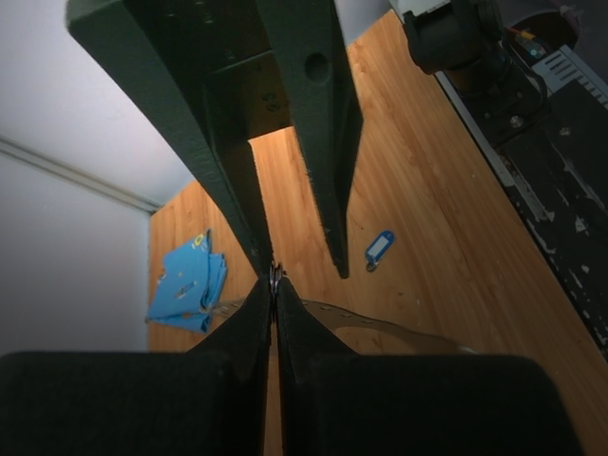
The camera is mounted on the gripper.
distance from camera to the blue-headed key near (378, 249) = 549 mm
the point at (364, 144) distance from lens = 633 mm
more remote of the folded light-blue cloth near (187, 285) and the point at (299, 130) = the folded light-blue cloth near (187, 285)
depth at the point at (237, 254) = 738 mm
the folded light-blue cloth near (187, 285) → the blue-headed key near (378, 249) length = 398 mm
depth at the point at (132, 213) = 1006 mm
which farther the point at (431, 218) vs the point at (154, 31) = the point at (431, 218)
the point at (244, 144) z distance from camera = 182 mm
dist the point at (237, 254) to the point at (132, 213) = 418 mm
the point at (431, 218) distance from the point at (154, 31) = 448 mm
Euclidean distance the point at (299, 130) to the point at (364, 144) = 512 mm
